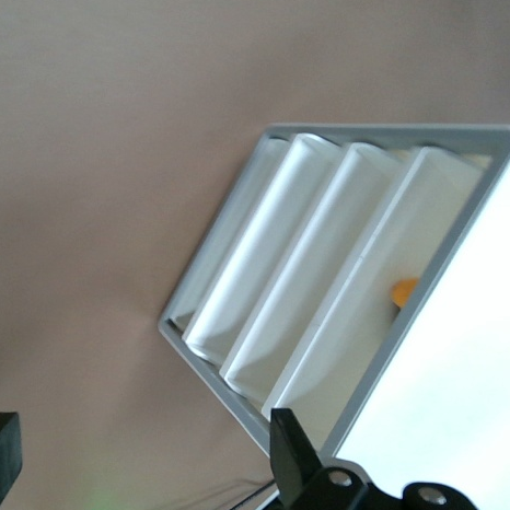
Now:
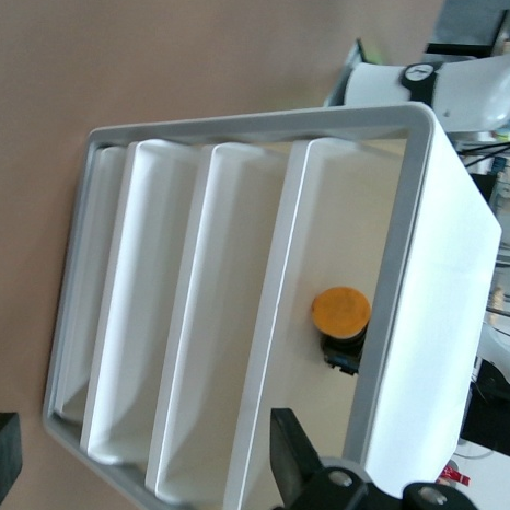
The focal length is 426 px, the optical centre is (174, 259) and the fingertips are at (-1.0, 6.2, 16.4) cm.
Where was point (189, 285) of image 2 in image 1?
[296, 249]
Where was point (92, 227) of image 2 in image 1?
[243, 194]
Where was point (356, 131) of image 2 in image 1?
[460, 145]
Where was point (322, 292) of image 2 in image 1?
[407, 278]
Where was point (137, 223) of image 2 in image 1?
[277, 194]
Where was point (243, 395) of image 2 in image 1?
[304, 334]
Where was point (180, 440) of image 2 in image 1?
[254, 357]
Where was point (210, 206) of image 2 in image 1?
[335, 188]
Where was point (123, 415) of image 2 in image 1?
[218, 333]
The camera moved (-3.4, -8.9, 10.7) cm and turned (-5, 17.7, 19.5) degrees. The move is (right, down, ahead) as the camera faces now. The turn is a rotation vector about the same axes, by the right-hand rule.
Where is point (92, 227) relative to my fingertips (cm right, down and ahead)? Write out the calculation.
Same point in image 1: (243, 194)
Lens distortion: small
With the camera's turn undone = (243, 194) rotated by (5, -17.7, -19.5) degrees = (80, 158)
Parallax in y = 158 - 227 = -69 px
Pixels from centre = 158 - 259 = -101 px
Depth = (focal length · move down - pixels from centre · move ahead) / parallax = (426 · (-8.9) - (-101) · 10.7) / (-69) = (-3791.4 - (-1080.7)) / (-69) = -2710.7 / (-69) = 39.3 cm
Right of the camera = (x - centre x) · depth / focal length = (92 - 174) · 39.3 / 426 = -7.6 cm
Down from the camera = (y - centre y) · depth / focal length = (227 - 259) · 39.3 / 426 = -3.0 cm
Offset = (right, down, depth) - fingertips = (-7.6, -3.0, 39.3) - (-1.0, 6.2, 16.4) = (-6.6, -9.2, 22.9) cm
Is that point where the fingertips would close? no
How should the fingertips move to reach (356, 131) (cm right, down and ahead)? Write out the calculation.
Same point in image 1: (460, 145)
Lens distortion: small
With the camera's turn undone = (460, 145) rotated by (5, -17.7, -19.5) degrees = (253, 61)
Parallax in x = 253 - 356 = -103 px
Pixels from centre = 253 - 174 = 79 px
Depth = (focal length · move right - pixels from centre · move ahead) / parallax = (426 · (-3.4) - 79 · 10.7) / (-103) = (-1448.4 - 845.3) / (-103) = -2293.7 / (-103) = 22.3 cm
Right of the camera = (x - centre x) · depth / focal length = (356 - 174) · 22.3 / 426 = 9.5 cm
Down from the camera = (y - centre y) · depth / focal length = (131 - 259) · 22.3 / 426 = -6.7 cm
Offset = (right, down, depth) - fingertips = (9.5, -6.7, 22.3) - (-1.0, 6.2, 16.4) = (10.5, -12.9, 5.9) cm
Is that point where the fingertips would close? no
